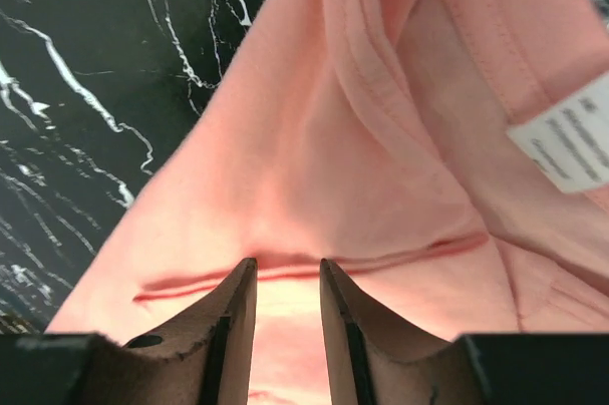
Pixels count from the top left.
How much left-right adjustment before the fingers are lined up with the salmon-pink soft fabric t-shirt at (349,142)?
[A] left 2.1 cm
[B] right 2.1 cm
B

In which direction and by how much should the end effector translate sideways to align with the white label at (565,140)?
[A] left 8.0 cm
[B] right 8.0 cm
B

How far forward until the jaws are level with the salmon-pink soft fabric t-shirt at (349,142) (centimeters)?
2.1 cm

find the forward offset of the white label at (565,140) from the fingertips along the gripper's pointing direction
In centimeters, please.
0.7 cm

